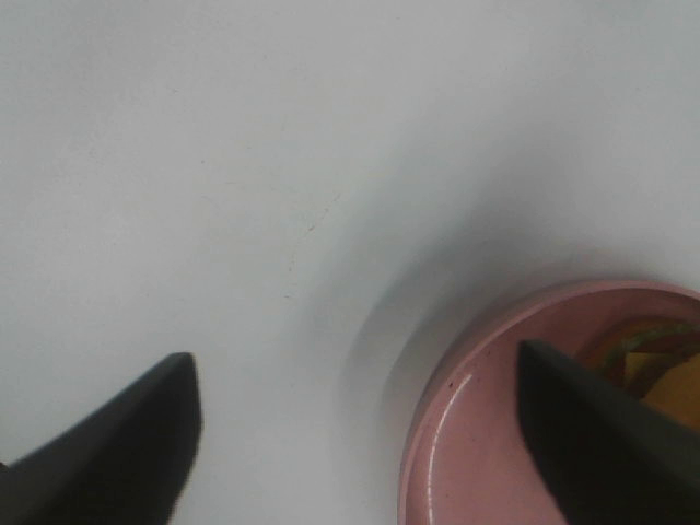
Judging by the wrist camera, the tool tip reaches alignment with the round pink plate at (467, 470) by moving down.
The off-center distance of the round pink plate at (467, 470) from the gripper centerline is 6 centimeters to the right.
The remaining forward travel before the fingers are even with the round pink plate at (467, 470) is 11 centimeters.
